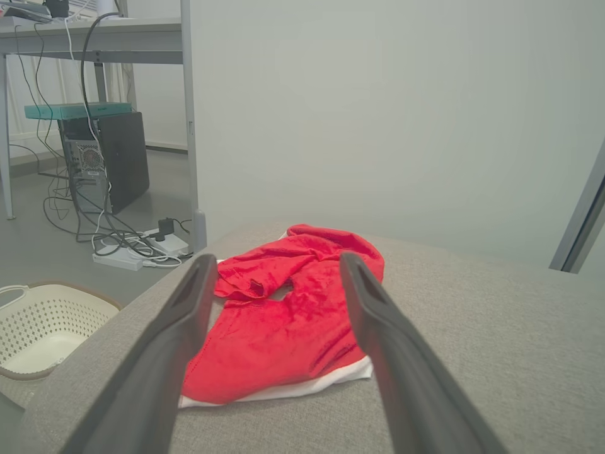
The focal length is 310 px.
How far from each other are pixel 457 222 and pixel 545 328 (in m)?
0.489

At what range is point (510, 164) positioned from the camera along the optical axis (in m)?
0.713

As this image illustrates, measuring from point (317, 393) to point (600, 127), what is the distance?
0.792 m

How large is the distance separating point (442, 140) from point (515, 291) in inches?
17.37

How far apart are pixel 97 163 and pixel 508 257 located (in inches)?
64.33

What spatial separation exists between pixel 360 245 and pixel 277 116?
21.36 inches

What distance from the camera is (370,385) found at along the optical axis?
0.816 feet

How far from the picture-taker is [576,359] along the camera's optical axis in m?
0.288

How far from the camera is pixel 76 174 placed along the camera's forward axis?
143.3cm

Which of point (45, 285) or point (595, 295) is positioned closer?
point (595, 295)

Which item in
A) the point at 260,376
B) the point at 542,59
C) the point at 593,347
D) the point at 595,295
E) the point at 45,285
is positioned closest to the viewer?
the point at 260,376

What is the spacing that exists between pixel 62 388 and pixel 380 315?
1.004ft

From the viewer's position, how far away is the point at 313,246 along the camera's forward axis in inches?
16.31

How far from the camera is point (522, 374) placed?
0.268 metres

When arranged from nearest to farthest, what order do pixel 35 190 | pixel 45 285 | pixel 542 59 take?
pixel 542 59
pixel 45 285
pixel 35 190

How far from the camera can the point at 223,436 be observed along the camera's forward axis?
0.678 ft

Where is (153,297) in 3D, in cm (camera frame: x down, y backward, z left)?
(8.5, -35.5, 17.8)

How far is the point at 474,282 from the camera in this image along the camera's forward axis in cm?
40.9

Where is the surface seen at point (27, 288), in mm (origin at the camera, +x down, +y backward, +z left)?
(149, -689, 669)

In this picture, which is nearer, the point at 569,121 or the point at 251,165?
the point at 569,121

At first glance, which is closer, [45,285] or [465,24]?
[465,24]

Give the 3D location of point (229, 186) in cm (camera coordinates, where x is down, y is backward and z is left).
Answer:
(-12.0, -92.5, 22.1)

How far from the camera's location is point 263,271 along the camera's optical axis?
366 millimetres
